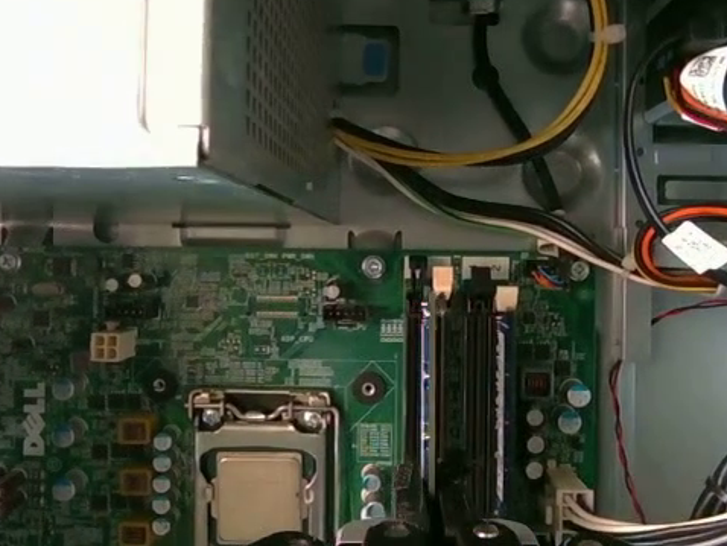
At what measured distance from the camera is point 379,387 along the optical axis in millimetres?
215

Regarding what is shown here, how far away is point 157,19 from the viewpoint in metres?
0.07

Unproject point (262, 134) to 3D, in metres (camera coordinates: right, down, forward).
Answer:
(-0.017, -0.024, 0.104)

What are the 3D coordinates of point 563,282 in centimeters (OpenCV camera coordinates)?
(7.0, 0.3, 20.9)

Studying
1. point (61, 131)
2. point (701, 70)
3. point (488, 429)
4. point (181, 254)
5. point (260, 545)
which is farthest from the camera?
point (181, 254)

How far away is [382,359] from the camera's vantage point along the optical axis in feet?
0.71

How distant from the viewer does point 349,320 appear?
20.7 cm

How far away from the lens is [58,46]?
0.243 ft

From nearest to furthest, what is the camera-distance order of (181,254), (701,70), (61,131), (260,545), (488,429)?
(61,131) < (260,545) < (701,70) < (488,429) < (181,254)

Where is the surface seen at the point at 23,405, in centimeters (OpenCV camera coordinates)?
(-12.3, 4.8, 22.5)

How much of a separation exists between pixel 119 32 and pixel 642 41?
0.20 metres

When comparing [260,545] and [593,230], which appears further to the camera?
[593,230]

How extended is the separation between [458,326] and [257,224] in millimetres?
80

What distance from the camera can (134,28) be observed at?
0.07 m

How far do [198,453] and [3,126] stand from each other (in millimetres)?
162

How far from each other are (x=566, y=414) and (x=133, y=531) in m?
0.16

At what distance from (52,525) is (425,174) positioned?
0.18 m

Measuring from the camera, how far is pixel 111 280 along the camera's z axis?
210 millimetres

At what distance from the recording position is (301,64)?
0.14 m

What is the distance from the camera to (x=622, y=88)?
211 mm

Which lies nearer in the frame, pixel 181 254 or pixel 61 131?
pixel 61 131

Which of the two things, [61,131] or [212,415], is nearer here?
[61,131]
